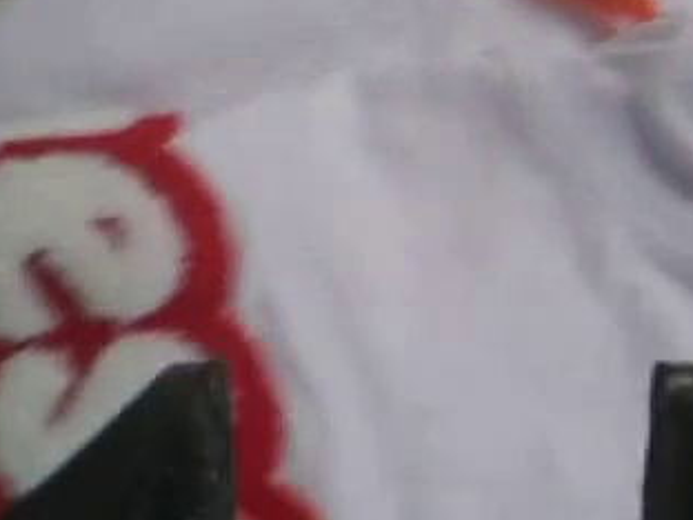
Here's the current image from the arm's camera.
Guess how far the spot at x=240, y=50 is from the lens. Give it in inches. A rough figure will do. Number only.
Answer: 12
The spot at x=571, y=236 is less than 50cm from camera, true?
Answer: Yep.
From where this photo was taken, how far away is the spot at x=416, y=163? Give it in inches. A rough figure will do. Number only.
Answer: 12
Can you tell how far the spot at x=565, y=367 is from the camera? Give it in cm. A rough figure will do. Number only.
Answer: 29
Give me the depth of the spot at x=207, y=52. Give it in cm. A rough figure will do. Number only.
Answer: 30
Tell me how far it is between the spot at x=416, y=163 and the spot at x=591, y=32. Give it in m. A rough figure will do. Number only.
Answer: 0.07
